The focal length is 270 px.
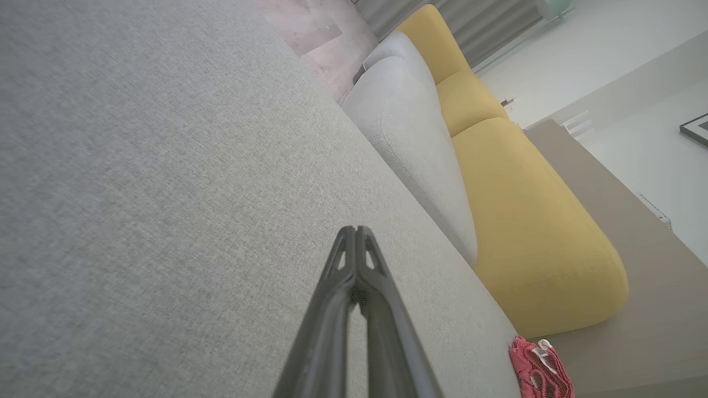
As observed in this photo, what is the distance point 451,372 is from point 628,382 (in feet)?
2.651

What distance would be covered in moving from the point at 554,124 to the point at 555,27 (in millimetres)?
1800

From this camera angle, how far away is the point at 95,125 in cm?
13.0

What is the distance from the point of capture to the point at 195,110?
180 millimetres

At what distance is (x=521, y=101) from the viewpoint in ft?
6.732

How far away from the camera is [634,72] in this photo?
1.486 metres

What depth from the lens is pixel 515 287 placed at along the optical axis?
2.582ft

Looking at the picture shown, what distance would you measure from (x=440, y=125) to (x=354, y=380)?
123.4cm

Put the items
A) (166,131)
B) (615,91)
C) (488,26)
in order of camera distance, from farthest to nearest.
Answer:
(488,26)
(615,91)
(166,131)

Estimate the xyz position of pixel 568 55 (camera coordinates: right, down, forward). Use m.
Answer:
(1.713, -1.243, 2.073)

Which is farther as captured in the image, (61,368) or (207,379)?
(207,379)

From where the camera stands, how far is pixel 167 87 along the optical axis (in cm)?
17.1

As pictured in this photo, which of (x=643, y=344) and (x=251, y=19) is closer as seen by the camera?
(x=251, y=19)

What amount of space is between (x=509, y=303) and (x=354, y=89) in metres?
0.987

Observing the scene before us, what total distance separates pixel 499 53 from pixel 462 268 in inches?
141.51

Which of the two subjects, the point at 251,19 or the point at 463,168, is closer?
the point at 251,19

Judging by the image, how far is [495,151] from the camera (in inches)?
50.78

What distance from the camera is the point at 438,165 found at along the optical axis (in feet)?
2.603

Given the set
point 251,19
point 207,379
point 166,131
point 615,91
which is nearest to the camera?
point 207,379

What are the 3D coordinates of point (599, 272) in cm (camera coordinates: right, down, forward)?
(65.7, 16.7, 69.6)

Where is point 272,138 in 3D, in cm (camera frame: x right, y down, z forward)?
(-6.8, -6.1, 22.7)

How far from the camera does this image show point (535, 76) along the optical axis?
2185 millimetres
